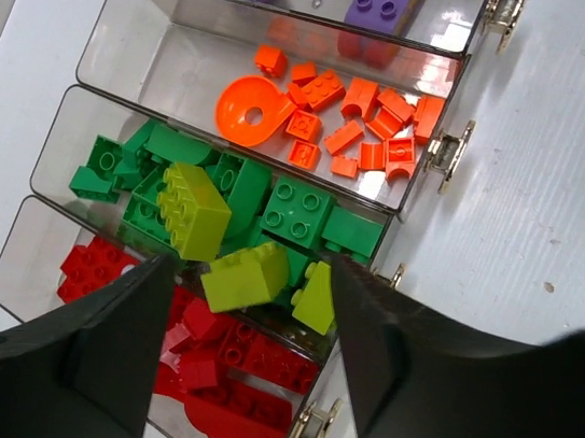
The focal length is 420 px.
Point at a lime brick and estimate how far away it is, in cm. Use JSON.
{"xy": [244, 280], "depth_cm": 20.7}
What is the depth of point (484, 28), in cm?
21.8
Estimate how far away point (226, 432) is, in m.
0.233
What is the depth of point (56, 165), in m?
0.289
